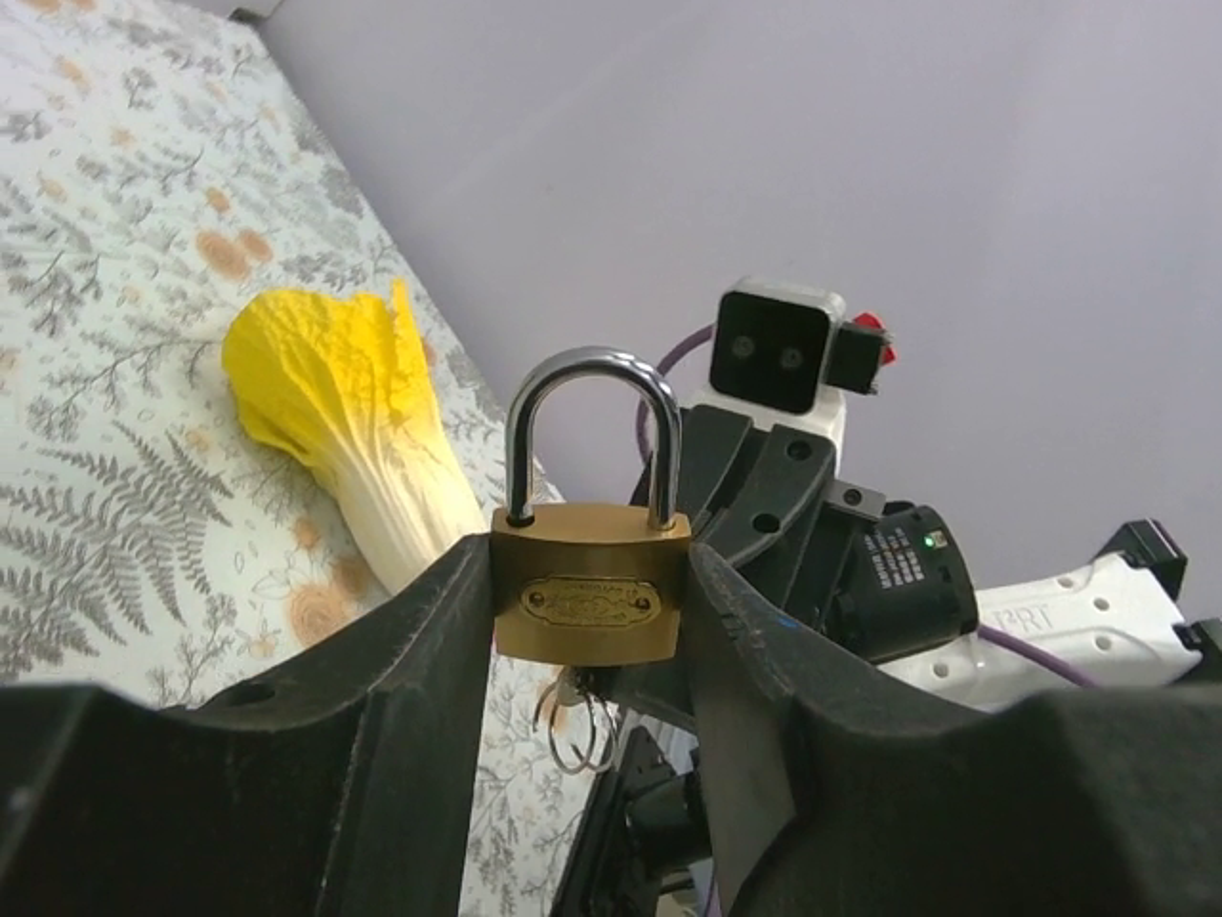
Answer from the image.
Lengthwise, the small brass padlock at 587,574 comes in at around 2.2 inches.
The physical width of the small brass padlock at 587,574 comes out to 1.2 inches.
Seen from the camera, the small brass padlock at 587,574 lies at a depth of 5.2 inches.
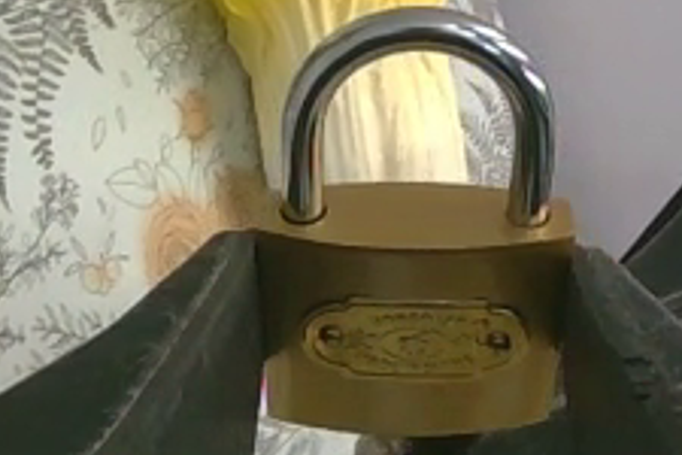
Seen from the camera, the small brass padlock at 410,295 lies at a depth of 5.1 inches.
